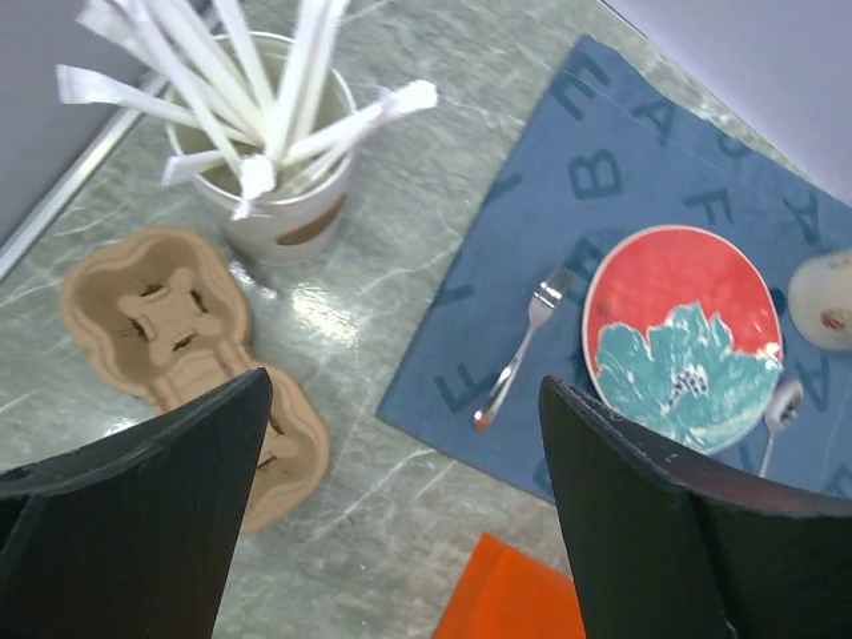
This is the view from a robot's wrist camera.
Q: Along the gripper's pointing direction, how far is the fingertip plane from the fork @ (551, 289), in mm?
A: 251
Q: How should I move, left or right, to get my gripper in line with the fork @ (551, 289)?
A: right
